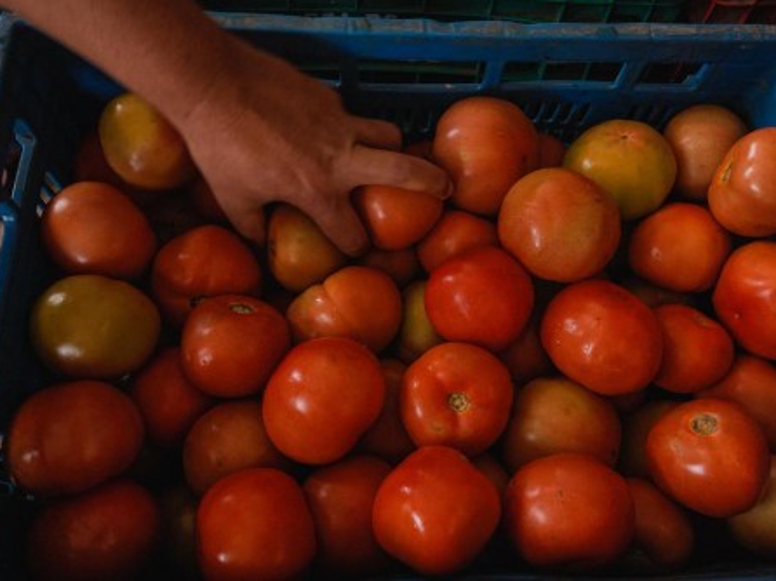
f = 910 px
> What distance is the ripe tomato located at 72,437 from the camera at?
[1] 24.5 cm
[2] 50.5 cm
[2]
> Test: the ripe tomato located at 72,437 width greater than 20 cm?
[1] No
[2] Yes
[1]
